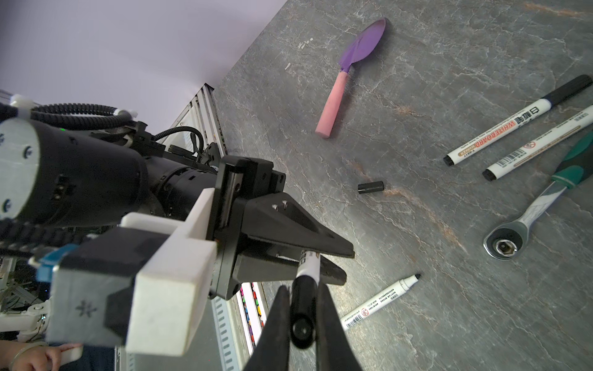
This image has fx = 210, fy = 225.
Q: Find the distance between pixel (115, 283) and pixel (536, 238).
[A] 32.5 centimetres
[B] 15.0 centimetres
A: [A] 32.5 centimetres
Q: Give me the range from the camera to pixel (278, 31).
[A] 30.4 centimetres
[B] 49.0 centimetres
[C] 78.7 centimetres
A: [B] 49.0 centimetres
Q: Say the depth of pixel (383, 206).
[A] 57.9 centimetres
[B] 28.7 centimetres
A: [B] 28.7 centimetres
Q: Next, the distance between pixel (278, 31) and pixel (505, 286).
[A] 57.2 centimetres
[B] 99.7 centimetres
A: [A] 57.2 centimetres
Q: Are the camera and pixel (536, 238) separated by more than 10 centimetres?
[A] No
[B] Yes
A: [B] Yes
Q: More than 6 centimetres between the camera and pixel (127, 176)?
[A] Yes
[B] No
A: [A] Yes
